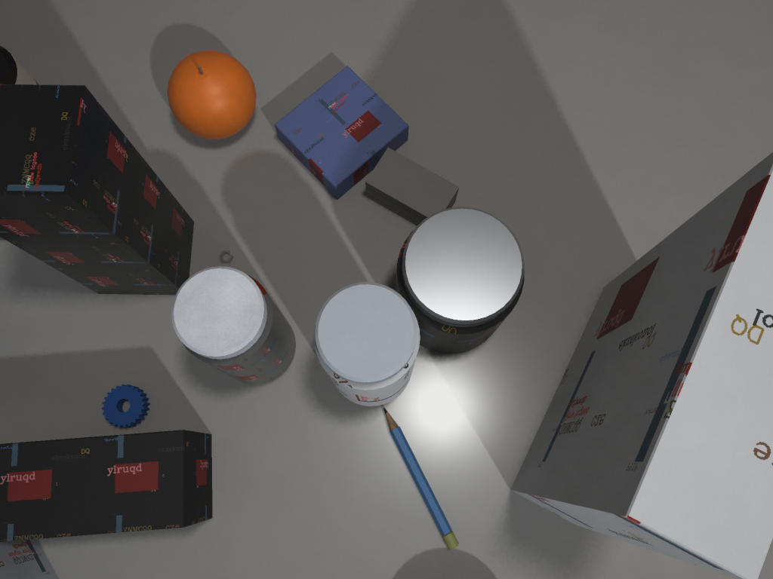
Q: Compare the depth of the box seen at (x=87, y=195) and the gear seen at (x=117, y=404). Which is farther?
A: the gear
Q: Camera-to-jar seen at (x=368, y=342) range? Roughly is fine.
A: 0.40m
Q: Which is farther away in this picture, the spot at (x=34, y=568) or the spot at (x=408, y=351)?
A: the spot at (x=34, y=568)
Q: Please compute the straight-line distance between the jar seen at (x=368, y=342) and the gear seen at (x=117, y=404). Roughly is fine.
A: 0.25m
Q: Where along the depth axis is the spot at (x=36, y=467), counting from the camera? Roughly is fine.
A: 0.46m
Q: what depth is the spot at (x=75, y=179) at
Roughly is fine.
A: 0.36m
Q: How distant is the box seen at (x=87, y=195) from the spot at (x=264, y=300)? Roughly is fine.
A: 0.12m
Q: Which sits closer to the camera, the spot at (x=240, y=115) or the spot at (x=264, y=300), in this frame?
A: the spot at (x=264, y=300)
